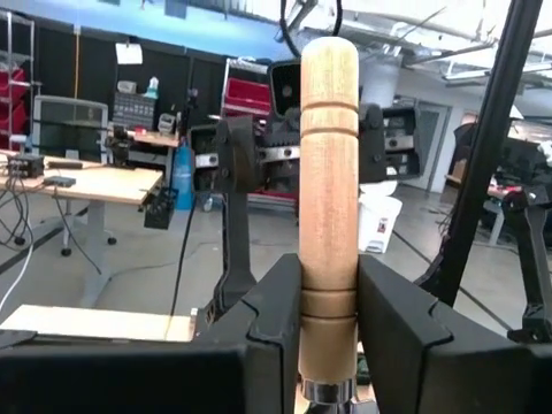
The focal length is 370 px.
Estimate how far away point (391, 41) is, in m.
5.096
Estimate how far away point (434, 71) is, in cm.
549.5
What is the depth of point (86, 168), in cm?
218.1
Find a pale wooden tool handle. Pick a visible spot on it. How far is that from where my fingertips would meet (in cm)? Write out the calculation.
Where the fingertips would meet: at (329, 275), depth ≈ 11.0 cm
Pale wooden tool handle: at (329, 97), depth ≈ 9.7 cm
Forward = object depth − fingertip depth = 9.7 − 11.0 = -1.3 cm
Right of the fingertips ≈ -0.1 cm
Down from the fingertips ≈ -4.9 cm
Total distance = √(forward² + right² + down²) = √((-1.3)² + (-0.1)² + (-4.9)²) = 5.1 cm
